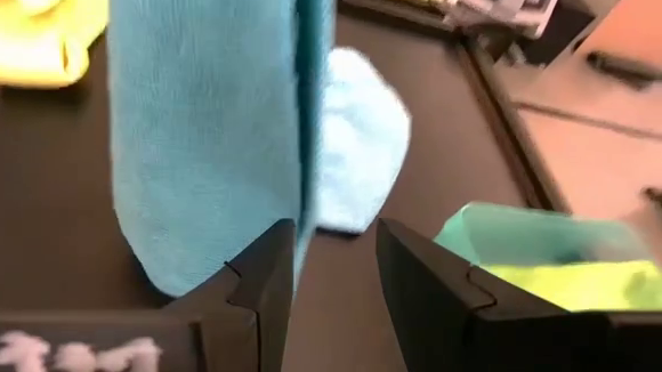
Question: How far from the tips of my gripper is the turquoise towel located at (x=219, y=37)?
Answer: roughly 6.7 cm

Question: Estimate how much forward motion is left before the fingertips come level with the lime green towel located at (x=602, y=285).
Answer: roughly 13.0 cm

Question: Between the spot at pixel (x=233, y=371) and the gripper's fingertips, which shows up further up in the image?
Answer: the gripper's fingertips

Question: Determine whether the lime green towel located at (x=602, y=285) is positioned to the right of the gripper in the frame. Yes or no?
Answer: yes

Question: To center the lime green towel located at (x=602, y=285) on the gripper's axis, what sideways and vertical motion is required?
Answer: 21.7 cm right, then 12.2 cm down

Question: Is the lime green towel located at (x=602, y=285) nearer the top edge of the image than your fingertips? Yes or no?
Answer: no

